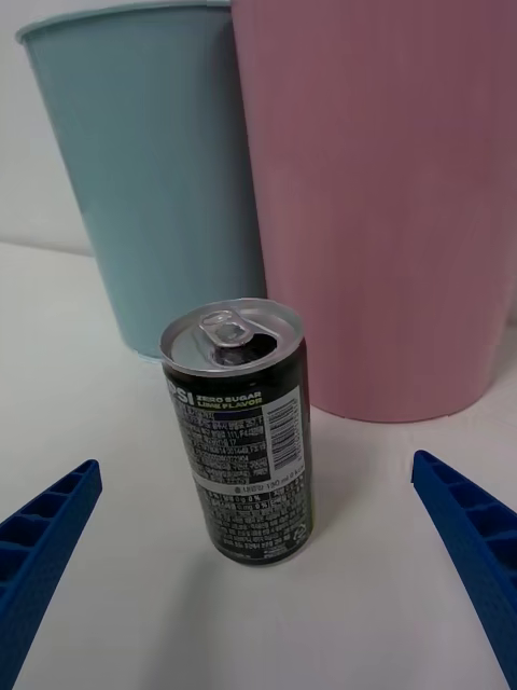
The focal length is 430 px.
Prompt: Depth-wise, pixel (23, 640) or the can @ (242, 430): which comes first? Reply in plain English.
Response: Checking pixel (23, 640) against the can @ (242, 430), the one with less depth is pixel (23, 640).

Prompt: If you stretched a string from the can @ (242, 430) straight to pixel (386, 622), how long would it be? A rough figure will do. Reply in plain English.
Response: Measured point to point, the can @ (242, 430) and pixel (386, 622) are 0.09 m apart.

Prompt: What's the length of the vector from pixel (77, 377) to pixel (329, 145)? A rough figure will do. Reply in plain English.
Response: The 3D distance between pixel (77, 377) and pixel (329, 145) comes to 0.25 m.

Prompt: Could you figure out which of pixel (77, 377) and pixel (329, 145) is farther away? Reply in plain English.
Response: Between pixel (329, 145) and pixel (77, 377), the one that lies farther from the camera is pixel (77, 377).

Prompt: how far away is pixel (23, 640) from pixel (424, 364)
A rough figure will do. Reply in plain English.
Response: A string stretched from pixel (424, 364) to pixel (23, 640) would measure 0.20 m.

Prompt: Pixel (386, 622) — depth? A rough figure will do. Reply in plain English.
Response: Relative to the camera, pixel (386, 622) sits at a depth of 0.16 m.

Prompt: Tell me if pixel (388, 591) is farther away than pixel (472, 293). True or false?
Response: False.

